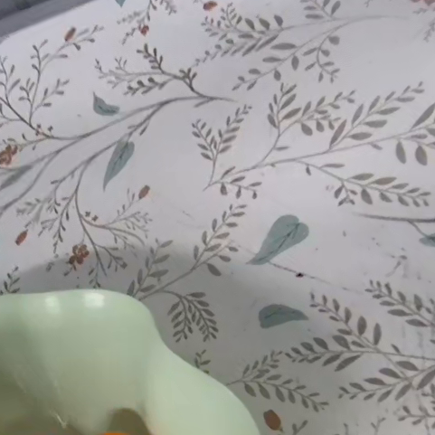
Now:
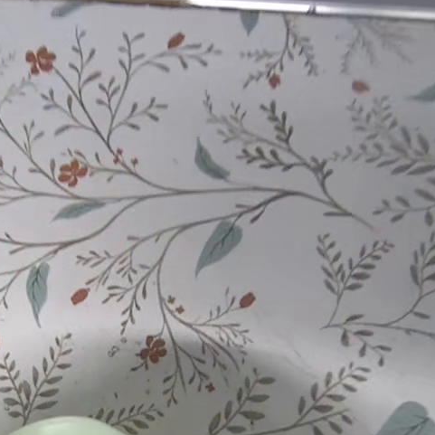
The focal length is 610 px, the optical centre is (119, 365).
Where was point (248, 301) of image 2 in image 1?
[144, 192]
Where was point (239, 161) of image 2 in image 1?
[125, 96]
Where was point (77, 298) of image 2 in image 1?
[19, 240]
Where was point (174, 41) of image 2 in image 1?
[69, 34]
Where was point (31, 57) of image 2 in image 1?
out of view
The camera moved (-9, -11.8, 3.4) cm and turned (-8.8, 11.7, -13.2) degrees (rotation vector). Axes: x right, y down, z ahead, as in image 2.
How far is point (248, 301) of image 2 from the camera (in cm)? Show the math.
In image 1: (144, 192)
Lens distortion: small, but non-square pixels can throw off triangulation
Depth ≈ 29.6 cm
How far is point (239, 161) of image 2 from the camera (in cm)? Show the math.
In image 1: (125, 96)
Lens distortion: small, but non-square pixels can throw off triangulation
Depth ≈ 31.7 cm
